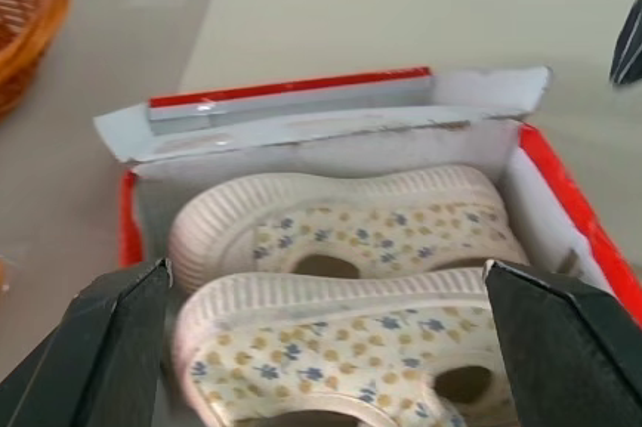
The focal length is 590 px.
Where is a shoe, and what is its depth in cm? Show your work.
Location: (407, 223)
Edges: (171, 236), (504, 213)
Size in pixels = sqrt((504 - 171)^2 + (236 - 213)^2) = 334 px
True size: about 15.0 cm
Distance from the camera = focal length * true size / size in pixels = 590 * 15.0 / 334 = 26.5 cm
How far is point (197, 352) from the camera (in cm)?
20.7
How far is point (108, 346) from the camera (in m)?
0.070
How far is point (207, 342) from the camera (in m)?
0.207
